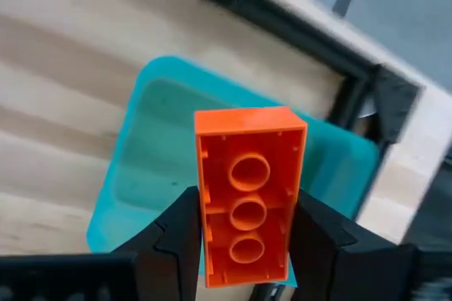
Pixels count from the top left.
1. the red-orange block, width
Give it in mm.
32
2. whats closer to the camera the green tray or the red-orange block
red-orange block
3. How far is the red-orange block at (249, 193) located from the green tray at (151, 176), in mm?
149
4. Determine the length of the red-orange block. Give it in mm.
66
